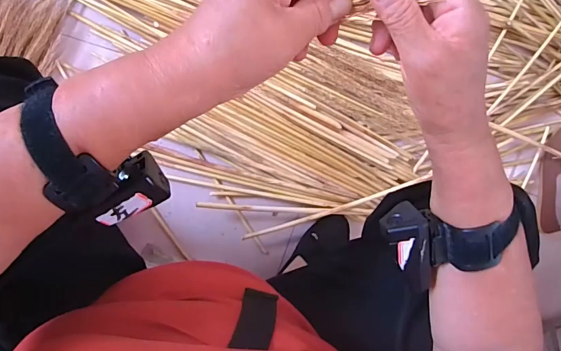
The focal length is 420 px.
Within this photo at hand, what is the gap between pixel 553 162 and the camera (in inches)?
30.73

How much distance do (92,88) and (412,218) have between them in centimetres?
22.4

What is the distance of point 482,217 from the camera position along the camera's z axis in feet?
0.839

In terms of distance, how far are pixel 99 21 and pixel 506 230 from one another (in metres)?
0.643

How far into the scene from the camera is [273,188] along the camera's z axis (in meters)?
0.668

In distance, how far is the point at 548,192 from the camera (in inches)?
30.75

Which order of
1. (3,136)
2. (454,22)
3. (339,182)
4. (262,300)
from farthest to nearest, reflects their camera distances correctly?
1. (339,182)
2. (262,300)
3. (454,22)
4. (3,136)

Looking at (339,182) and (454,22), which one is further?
(339,182)

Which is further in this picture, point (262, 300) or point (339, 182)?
point (339, 182)

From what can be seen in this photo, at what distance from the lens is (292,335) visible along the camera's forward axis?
34.3 cm

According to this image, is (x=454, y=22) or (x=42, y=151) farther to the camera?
(x=454, y=22)

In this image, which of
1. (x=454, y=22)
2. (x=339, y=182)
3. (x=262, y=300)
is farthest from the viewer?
(x=339, y=182)

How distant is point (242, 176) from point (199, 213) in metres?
0.094

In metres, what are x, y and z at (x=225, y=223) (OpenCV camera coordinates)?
(-0.090, 0.080, 0.682)

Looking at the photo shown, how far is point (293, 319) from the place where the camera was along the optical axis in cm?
37.4

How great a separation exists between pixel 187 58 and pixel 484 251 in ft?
0.766

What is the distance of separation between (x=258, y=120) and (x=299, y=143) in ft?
0.251

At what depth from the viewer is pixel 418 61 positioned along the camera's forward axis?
212mm

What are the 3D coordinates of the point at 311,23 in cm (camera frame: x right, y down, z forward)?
(1.7, -8.1, 21.3)

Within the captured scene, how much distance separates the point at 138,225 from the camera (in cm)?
64.3

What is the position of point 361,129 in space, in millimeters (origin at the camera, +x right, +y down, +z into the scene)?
(135, -75, 685)

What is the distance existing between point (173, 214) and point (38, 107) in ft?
1.598

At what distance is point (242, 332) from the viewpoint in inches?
12.36
